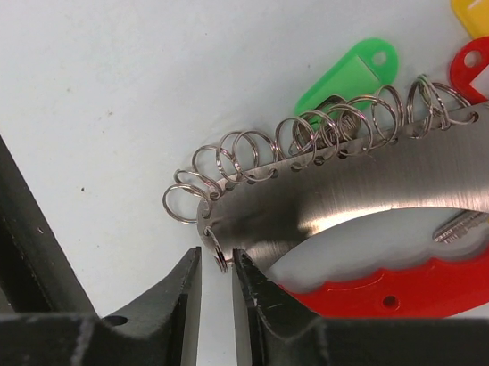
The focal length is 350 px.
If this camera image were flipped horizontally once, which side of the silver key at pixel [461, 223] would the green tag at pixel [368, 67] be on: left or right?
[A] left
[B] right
B
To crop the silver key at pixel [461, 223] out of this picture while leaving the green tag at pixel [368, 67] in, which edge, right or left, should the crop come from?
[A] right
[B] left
A
